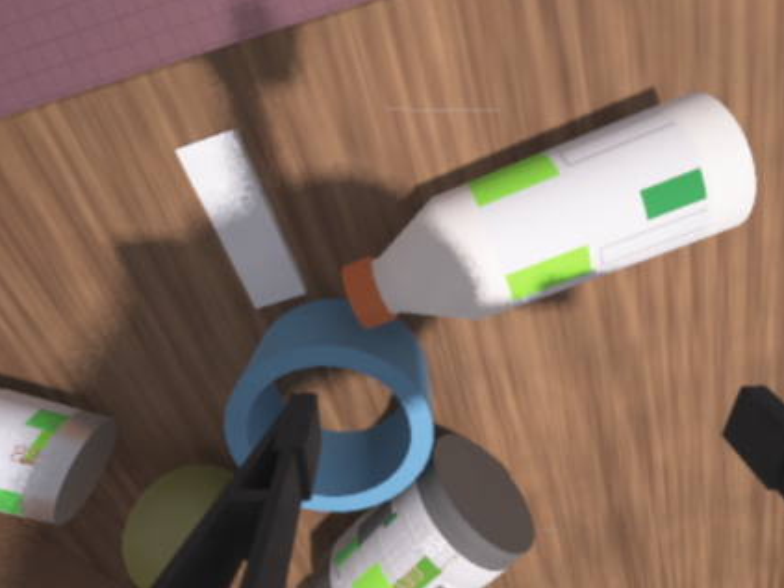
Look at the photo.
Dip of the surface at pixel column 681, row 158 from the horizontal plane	29 degrees
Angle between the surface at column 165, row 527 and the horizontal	51 degrees
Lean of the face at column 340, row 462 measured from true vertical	0 degrees
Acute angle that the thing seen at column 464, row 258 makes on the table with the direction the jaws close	22 degrees
